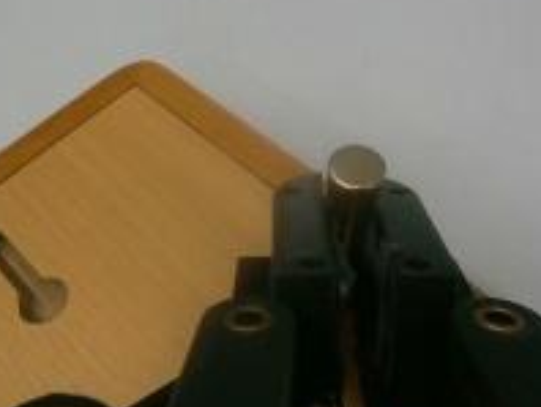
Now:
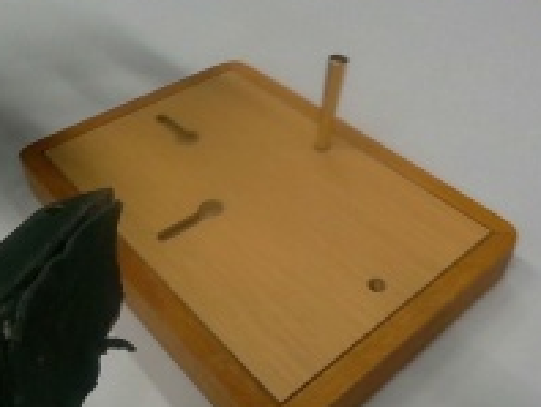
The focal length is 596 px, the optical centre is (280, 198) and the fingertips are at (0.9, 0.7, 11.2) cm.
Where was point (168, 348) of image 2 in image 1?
out of view
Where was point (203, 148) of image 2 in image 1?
[71, 323]
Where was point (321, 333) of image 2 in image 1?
out of view
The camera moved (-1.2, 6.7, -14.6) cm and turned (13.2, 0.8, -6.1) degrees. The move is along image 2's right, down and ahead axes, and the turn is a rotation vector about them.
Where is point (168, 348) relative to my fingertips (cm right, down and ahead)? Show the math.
Same point in image 1: out of view, so can't triangulate
Depth by eye ≈ 19.6 cm
Right of the camera = (x − centre x) × depth / focal length = (168 − 280) × 19.6 / 596 = -3.7 cm
Down from the camera = (y − centre y) × depth / focal length = (348 − 198) × 19.6 / 596 = 4.9 cm
From the fingertips = (right, down, depth) − fingertips = (-3.7, 4.9, 19.6) − (0.9, 0.7, 11.2) = (-4.6, 4.2, 8.4) cm
Would closing now pinch that exact spot? no
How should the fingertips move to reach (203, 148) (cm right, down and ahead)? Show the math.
Same point in image 1: (71, 323)
Lens distortion: small
Corrected for the turn = (71, 323) rotated by (-13.2, -0.8, 6.1) degrees = (25, 451)
Parallax in y = 451 − 148 = 303 px
Pixels from centre = 451 − 198 = 253 px
Depth = (focal length × move down − pixels from centre × move ahead) / parallax = (596 × 6.7 − 253 × (-14.6)) / 303 = (3993.2 − (-3693.8)) / 303 = 7687 / 303 = 25.4 cm
Right of the camera = (x − centre x) × depth / focal length = (203 − 280) × 25.4 / 596 = -3.3 cm
Down from the camera = (y − centre y) × depth / focal length = (148 − 198) × 25.4 / 596 = -2.1 cm
From the fingertips = (right, down, depth) − fingertips = (-3.3, -2.1, 25.4) − (0.9, 0.7, 11.2) = (-4.2, -2.8, 14.2) cm
Would closing now pinch that exact spot? no
